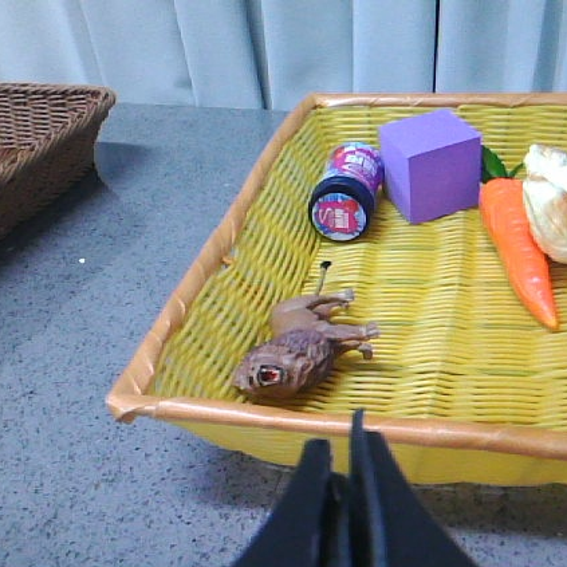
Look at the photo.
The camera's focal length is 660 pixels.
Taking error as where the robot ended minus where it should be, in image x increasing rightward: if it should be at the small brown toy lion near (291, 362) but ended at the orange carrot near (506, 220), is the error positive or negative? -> Positive.
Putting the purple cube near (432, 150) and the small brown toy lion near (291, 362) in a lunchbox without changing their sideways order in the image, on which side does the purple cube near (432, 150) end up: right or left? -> Right.
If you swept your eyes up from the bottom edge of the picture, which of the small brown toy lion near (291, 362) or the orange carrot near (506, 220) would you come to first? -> The small brown toy lion.
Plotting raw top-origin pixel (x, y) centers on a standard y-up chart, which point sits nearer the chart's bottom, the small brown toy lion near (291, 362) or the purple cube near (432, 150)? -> The purple cube.
